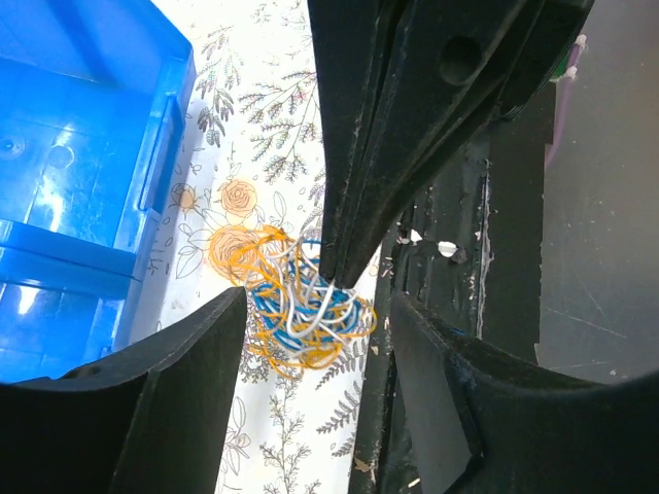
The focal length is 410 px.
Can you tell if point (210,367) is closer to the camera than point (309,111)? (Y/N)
Y
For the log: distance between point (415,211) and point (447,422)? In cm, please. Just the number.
26.2
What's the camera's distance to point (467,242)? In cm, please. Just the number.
33.3
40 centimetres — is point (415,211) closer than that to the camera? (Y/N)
Y
